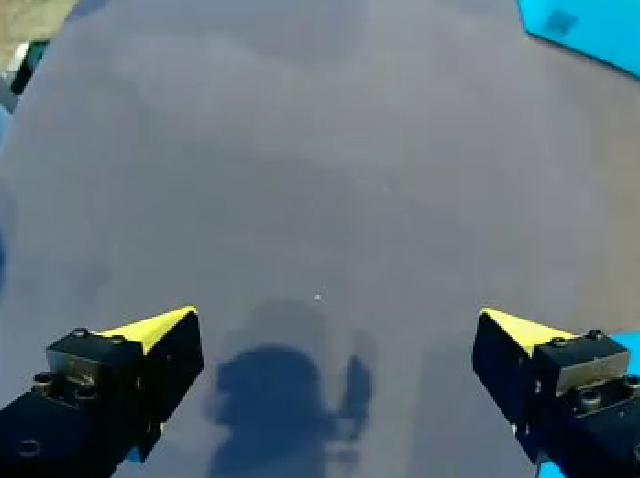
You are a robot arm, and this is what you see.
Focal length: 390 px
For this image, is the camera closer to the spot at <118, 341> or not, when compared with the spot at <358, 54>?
yes
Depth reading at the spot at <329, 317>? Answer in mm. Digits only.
329
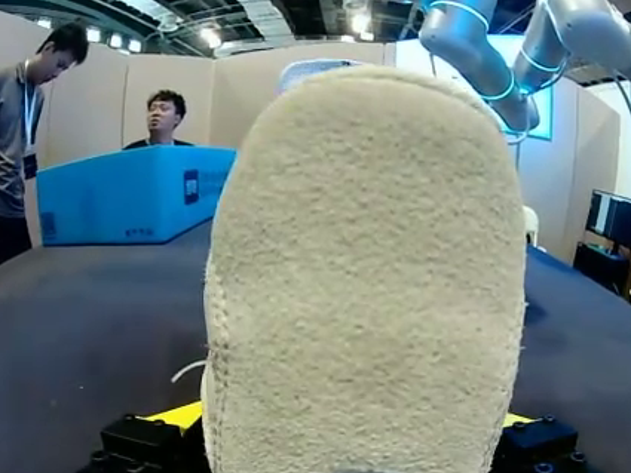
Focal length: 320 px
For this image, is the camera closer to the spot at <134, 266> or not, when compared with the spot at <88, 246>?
yes
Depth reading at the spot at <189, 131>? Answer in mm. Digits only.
2493
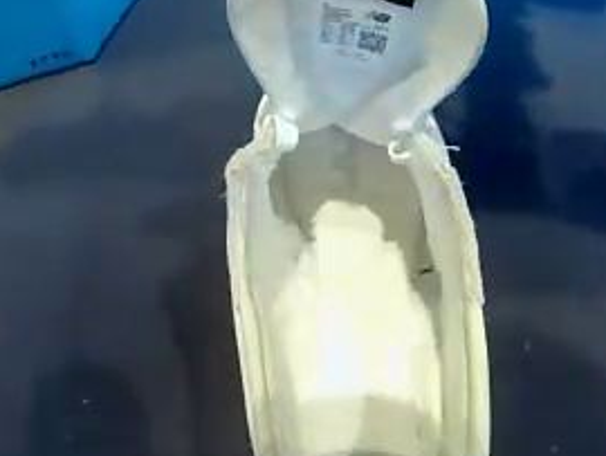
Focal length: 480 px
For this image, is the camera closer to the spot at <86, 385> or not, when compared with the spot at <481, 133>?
yes
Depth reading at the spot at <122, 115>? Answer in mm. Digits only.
342
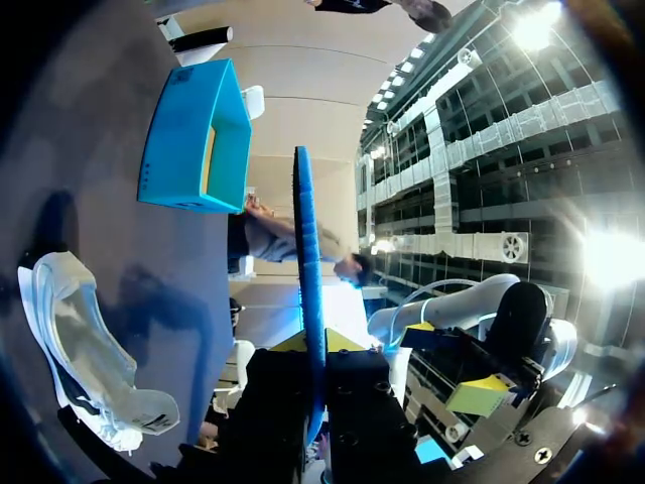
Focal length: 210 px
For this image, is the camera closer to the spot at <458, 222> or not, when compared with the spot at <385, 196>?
yes
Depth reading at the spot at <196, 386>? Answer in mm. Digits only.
457
